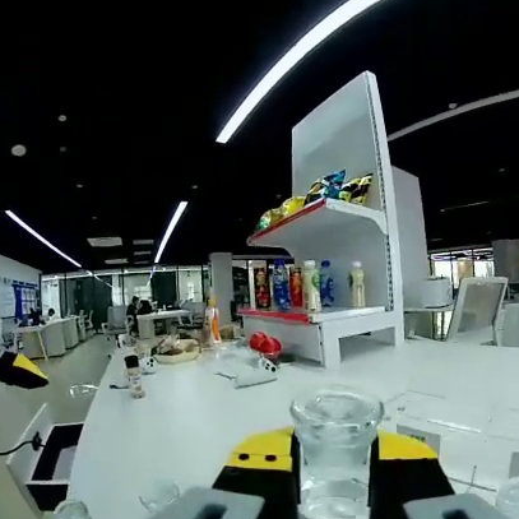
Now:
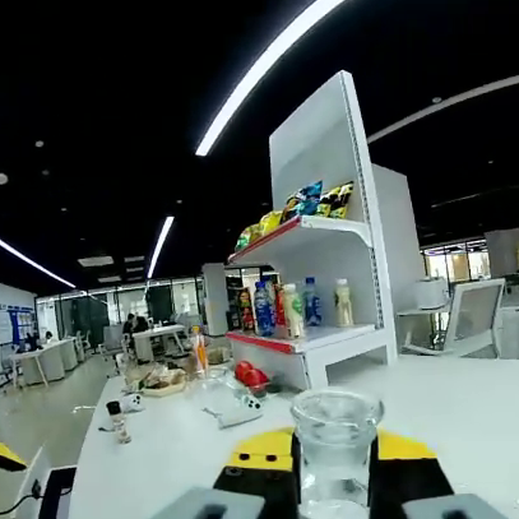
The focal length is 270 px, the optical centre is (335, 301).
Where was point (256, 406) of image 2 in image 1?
[272, 369]
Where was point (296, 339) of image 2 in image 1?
[313, 312]
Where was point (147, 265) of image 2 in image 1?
[155, 250]
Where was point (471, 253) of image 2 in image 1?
[476, 261]
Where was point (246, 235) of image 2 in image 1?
[267, 218]
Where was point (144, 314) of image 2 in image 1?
[148, 298]
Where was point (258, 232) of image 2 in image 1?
[280, 214]
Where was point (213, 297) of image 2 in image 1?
[218, 286]
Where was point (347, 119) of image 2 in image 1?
[369, 115]
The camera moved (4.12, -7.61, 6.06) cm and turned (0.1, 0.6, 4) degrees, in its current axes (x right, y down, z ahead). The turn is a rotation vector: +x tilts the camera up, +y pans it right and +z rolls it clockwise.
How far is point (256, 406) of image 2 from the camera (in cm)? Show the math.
Match in image 1: (272, 369)
Lens distortion: too large to triangulate
Depth ~ 66.9 cm
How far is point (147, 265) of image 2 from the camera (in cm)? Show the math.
Match in image 1: (155, 250)
Lens distortion: too large to triangulate
Depth ~ 568.7 cm
